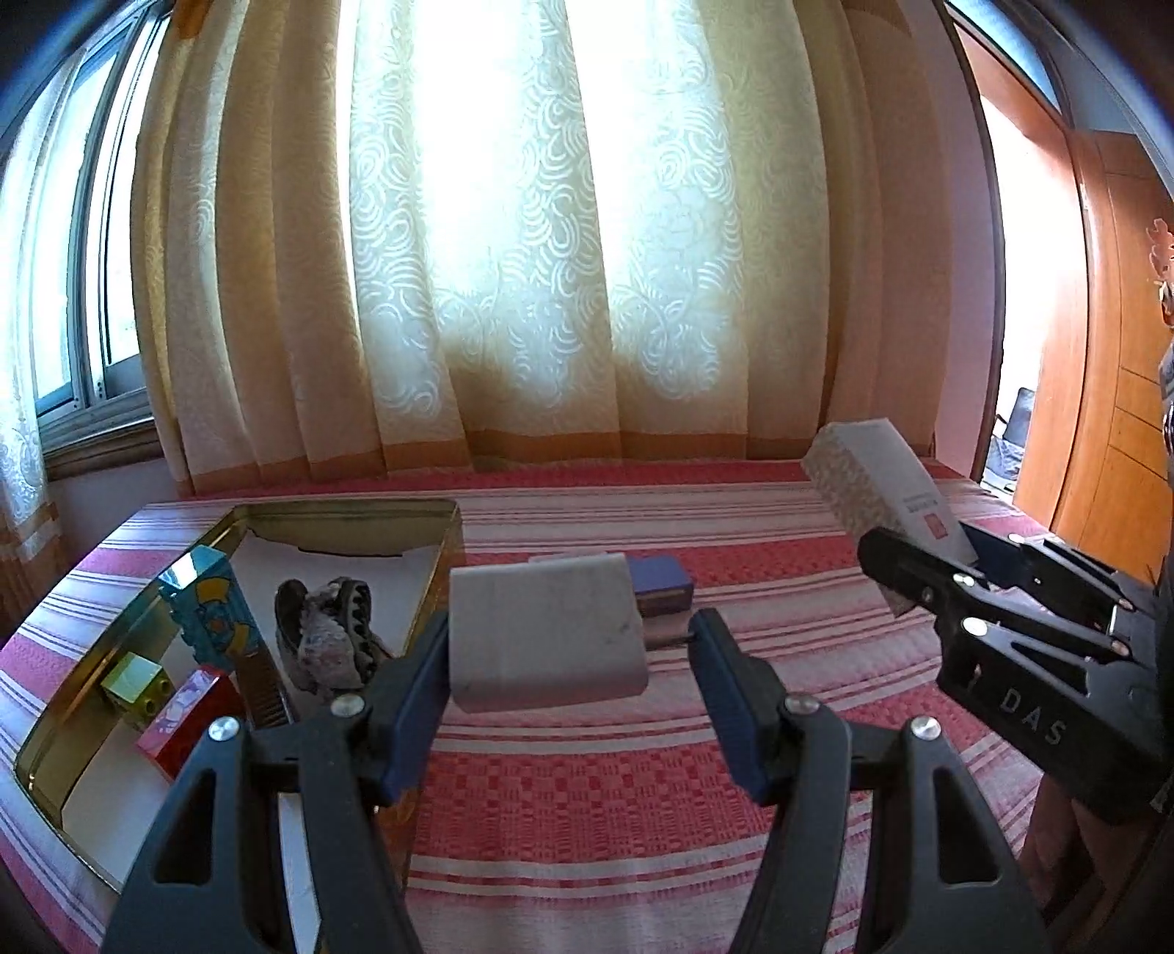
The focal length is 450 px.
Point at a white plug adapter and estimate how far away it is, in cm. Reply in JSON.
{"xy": [546, 634], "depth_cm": 10.2}
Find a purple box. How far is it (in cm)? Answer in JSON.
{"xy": [664, 580], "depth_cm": 26.1}
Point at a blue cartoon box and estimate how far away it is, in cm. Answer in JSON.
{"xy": [213, 613], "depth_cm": 17.6}
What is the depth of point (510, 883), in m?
0.115
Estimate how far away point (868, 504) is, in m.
0.138
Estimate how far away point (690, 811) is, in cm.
14.3
